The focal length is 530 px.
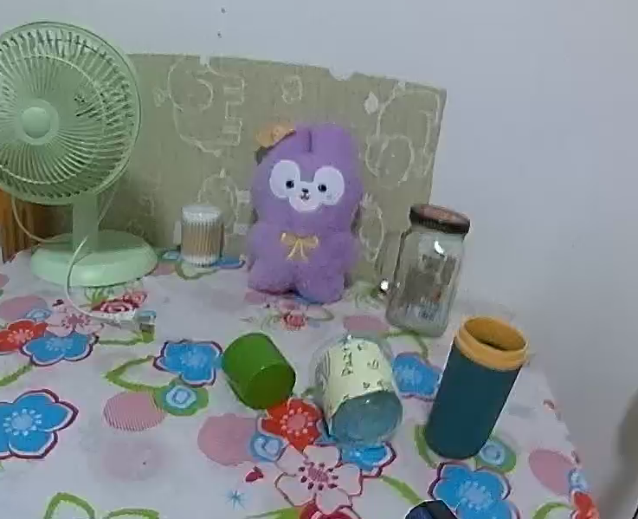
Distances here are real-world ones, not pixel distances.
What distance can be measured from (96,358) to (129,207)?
1.120 feet

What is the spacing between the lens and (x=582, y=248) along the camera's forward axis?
2.341ft

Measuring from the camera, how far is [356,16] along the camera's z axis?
645mm

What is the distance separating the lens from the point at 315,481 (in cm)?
36.1

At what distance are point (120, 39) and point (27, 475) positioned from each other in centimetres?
59.1

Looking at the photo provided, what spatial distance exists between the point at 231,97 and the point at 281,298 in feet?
0.908

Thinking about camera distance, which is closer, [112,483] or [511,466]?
[112,483]

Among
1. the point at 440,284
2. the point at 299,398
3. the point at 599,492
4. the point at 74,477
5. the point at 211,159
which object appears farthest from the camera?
the point at 599,492

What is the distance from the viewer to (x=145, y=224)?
0.755 metres

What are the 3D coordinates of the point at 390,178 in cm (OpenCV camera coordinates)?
(9.9, -10.9, 71.1)

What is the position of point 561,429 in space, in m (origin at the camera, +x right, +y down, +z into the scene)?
(0.257, 0.156, 0.487)

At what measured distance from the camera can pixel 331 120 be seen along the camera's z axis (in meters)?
0.692

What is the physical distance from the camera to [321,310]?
640 millimetres

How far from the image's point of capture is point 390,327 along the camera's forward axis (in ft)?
2.071

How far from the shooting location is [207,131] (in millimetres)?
707

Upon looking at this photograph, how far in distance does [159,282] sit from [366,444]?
356 millimetres

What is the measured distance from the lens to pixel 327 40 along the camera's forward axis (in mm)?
657

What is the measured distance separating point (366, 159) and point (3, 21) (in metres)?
0.572

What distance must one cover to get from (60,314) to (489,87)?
1.975ft

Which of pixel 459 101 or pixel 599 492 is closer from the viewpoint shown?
pixel 459 101

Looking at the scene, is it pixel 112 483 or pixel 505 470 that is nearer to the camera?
pixel 112 483

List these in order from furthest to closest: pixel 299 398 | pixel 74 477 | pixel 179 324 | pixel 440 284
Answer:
pixel 440 284 > pixel 179 324 > pixel 299 398 > pixel 74 477

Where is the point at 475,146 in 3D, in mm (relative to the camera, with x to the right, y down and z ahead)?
(215, -154, 688)
